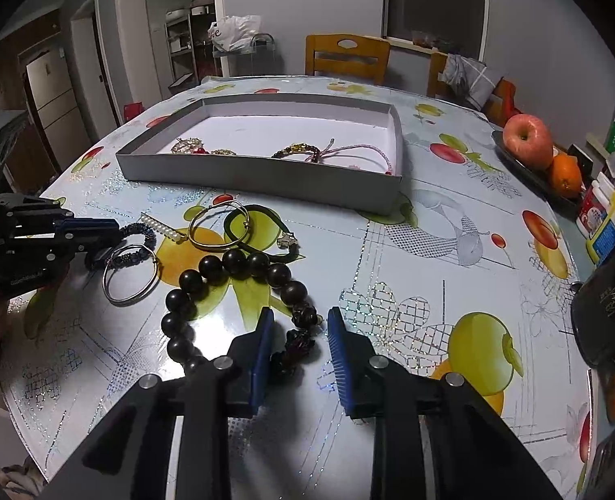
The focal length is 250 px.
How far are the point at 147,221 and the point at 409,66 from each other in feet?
4.369

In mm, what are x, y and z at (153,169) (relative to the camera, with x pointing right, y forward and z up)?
(-153, 206, 81)

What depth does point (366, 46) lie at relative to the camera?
83.6 centimetres

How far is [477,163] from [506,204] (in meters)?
0.088

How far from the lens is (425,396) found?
0.061m

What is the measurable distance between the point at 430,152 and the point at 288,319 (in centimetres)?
26.8

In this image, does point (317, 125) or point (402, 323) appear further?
point (317, 125)

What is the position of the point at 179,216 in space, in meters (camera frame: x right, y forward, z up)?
(-0.105, 0.186, 0.028)

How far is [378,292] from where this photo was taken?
0.466 ft

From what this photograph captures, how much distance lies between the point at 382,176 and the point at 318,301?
0.092 meters

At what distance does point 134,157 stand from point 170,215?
3.51 inches

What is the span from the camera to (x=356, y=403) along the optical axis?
64mm

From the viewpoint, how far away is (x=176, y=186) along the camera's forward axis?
0.215 metres

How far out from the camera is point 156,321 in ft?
0.408

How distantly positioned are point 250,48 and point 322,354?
4.362 feet

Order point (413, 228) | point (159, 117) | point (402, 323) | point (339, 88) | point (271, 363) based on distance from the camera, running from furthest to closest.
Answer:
1. point (339, 88)
2. point (159, 117)
3. point (413, 228)
4. point (402, 323)
5. point (271, 363)

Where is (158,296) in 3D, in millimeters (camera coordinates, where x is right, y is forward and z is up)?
(-94, 136, -29)

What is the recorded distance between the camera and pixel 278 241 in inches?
6.43

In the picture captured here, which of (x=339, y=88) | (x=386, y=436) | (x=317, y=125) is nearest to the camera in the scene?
(x=386, y=436)

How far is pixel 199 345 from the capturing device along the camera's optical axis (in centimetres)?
11.8

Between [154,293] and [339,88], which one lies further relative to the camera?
[339,88]

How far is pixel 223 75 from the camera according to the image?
126.6 cm

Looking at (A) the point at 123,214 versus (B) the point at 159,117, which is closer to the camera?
(A) the point at 123,214
